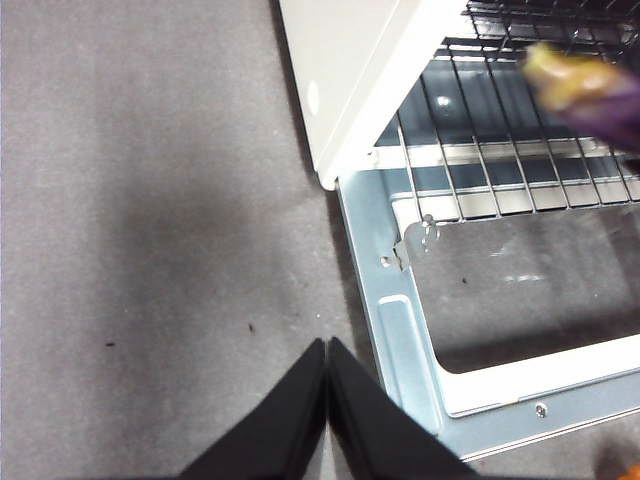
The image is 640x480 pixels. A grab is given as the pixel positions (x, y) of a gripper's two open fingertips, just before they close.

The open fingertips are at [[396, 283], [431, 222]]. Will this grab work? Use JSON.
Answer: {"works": true}

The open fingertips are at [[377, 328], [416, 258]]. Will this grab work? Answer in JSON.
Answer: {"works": false, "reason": "finger_hits_object"}

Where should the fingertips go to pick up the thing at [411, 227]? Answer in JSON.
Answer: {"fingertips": [[385, 293], [433, 210]]}

